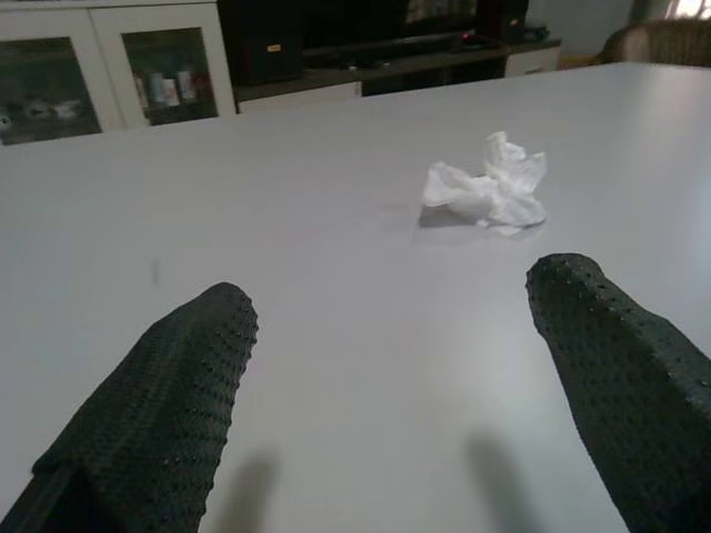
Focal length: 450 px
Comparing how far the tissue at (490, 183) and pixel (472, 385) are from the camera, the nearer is pixel (472, 385).
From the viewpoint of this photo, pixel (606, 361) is 7 cm away.
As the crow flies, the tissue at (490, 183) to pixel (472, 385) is 17 cm.
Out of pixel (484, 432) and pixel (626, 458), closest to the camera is pixel (626, 458).
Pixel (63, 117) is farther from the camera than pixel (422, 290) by 88 cm.
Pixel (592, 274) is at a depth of 9 cm.
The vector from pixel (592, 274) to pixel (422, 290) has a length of 15 cm.
